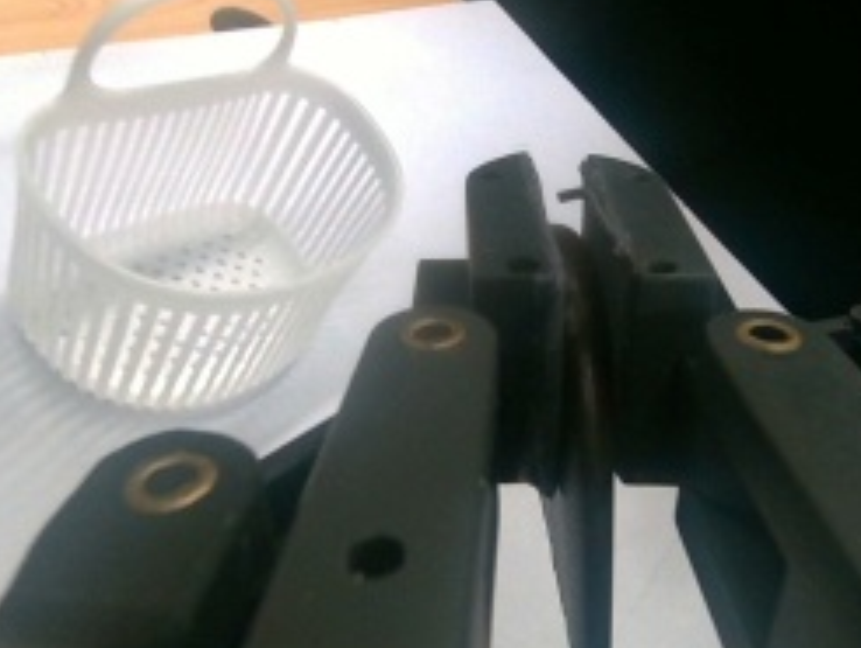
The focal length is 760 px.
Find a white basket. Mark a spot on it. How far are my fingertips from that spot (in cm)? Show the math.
Where the fingertips would meet: pixel (541, 261), depth ≈ 10.8 cm
White basket: pixel (211, 183), depth ≈ 34.3 cm
Ahead = object depth - fingertip depth = 34.3 - 10.8 = 23.5 cm
Right of the fingertips ≈ -13.9 cm
Down from the fingertips ≈ -4.6 cm
Distance = √(ahead² + right² + down²) = √(23.5² + (-13.9)² + (-4.6)²) = 27.7 cm
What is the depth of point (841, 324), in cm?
42.9
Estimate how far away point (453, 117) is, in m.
0.53
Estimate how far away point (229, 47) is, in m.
0.45
